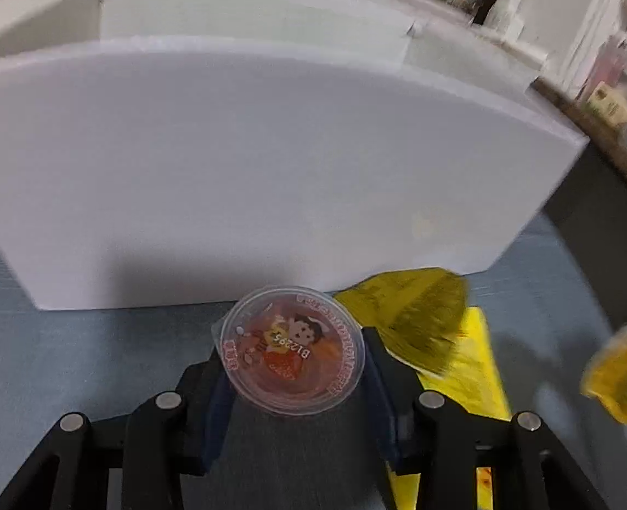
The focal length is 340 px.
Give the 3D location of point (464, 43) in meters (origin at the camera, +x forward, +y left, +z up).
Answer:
(0.441, -0.256, 0.351)

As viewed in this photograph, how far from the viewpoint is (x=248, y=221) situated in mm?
116

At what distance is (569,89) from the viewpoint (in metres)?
0.546

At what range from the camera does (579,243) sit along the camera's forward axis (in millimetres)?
921

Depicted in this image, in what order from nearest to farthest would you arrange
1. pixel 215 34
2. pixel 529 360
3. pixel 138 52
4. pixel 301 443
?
1. pixel 138 52
2. pixel 301 443
3. pixel 529 360
4. pixel 215 34

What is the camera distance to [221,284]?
14.3 centimetres

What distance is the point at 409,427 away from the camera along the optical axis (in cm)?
7.3

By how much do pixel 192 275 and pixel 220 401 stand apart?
6.2 centimetres

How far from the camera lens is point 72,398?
0.105 metres

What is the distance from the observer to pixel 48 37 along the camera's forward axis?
0.351ft

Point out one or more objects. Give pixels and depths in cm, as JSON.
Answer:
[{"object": "open white box", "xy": [253, 175], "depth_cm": 10.1}, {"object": "red jelly cup", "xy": [291, 343], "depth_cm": 10.3}]

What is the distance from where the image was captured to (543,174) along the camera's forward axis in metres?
0.144

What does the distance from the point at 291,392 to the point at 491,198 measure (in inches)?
5.05

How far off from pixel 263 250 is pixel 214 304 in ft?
0.144

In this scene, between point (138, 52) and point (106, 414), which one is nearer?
point (138, 52)

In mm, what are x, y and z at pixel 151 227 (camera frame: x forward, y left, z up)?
(105, 55, 9)

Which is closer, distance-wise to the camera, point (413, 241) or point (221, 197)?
point (221, 197)

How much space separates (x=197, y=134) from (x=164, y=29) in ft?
0.673
